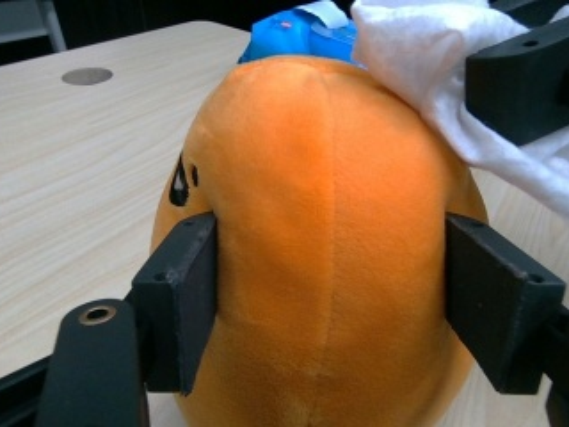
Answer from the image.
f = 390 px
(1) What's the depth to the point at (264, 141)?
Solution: 83 millimetres
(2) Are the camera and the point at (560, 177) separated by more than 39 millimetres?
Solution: yes
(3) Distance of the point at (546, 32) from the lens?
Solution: 81 millimetres
